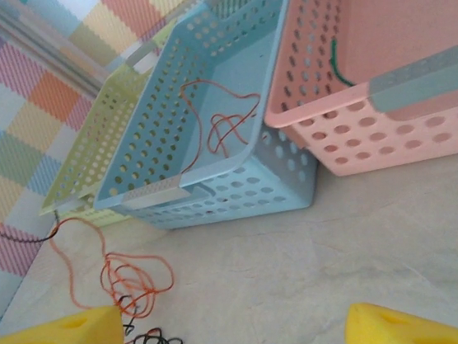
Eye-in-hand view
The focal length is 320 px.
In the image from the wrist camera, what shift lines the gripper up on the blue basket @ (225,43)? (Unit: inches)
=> left 0 inches and up 3 inches
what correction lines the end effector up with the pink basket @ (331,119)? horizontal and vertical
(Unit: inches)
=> right 2 inches and up 1 inch
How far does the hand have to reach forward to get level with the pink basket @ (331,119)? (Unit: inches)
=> 4 inches
